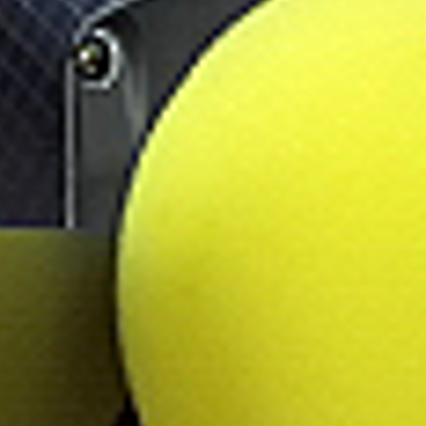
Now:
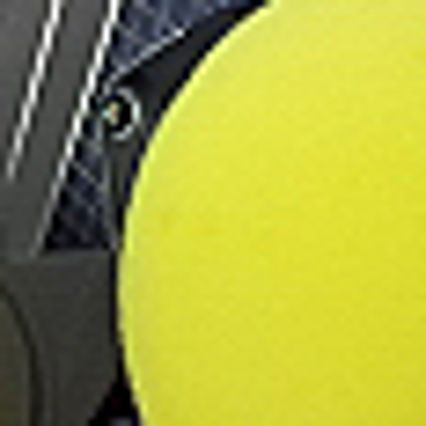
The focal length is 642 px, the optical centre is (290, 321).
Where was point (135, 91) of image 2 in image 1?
[115, 31]
